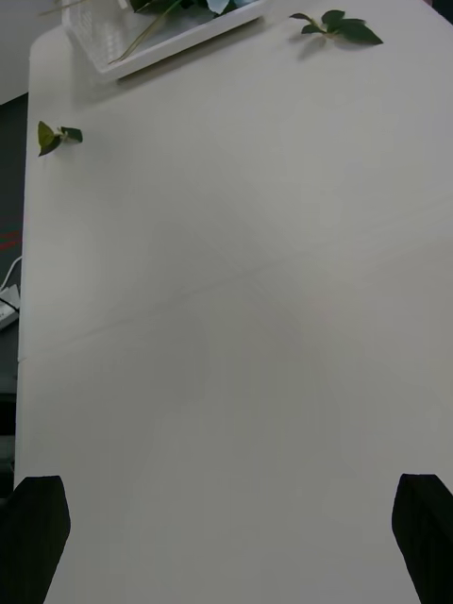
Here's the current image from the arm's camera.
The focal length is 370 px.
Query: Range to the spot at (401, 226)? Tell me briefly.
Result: Its depth is about 0.42 m.
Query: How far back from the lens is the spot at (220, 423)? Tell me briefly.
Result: About 0.38 m from the camera.
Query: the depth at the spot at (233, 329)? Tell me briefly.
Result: The depth is 0.42 m.
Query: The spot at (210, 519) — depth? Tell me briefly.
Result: About 0.34 m.
